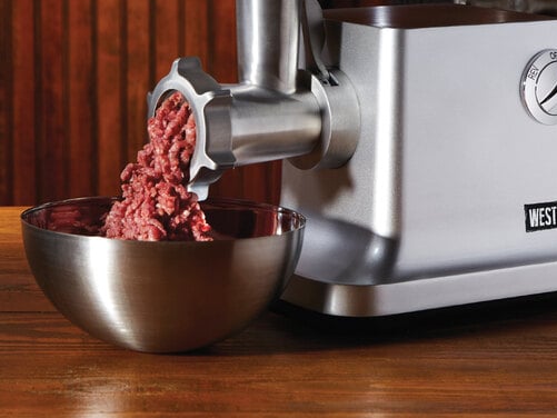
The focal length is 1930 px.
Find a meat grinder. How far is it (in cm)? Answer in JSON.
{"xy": [398, 112], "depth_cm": 148.4}
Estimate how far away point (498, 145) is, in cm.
152.7
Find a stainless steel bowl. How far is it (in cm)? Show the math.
Position in the image: (161, 274)
Endpoints: (32, 271), (292, 271)
Apparent size = 292 − 32 = 260 px
Real size ≈ 18.6 cm
Depth = focal length × real size / apparent size = 1930 × 18.6 / 260 = 138.1 cm
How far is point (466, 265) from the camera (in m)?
1.518
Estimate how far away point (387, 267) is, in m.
1.479
